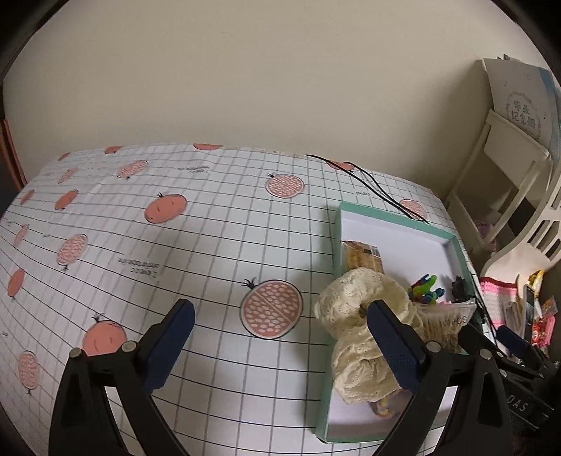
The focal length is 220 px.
[request] Between point 147,248 and point 390,354, which is nearer the lens? Format: JSON
[reply] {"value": "point 390,354"}
[request] Between point 214,214 and point 232,255, which is nearer the lens? Format: JSON
[reply] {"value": "point 232,255"}
[request] Between point 178,276 and point 378,123, which is nearer the lens? Format: JSON
[reply] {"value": "point 178,276"}
